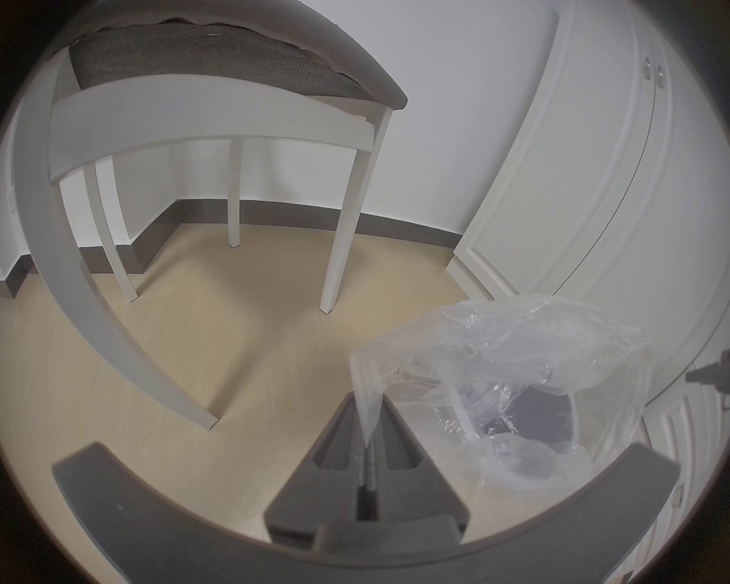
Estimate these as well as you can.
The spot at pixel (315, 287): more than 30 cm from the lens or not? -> yes
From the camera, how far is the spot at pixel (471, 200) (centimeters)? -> Roughly 83.2 cm from the viewpoint.
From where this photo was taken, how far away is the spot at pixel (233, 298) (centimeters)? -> Maybe 41.0 cm.
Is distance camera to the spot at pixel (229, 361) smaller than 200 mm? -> no
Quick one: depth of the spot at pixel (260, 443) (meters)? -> About 0.236 m.
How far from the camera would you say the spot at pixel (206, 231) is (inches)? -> Close to 21.5 in.
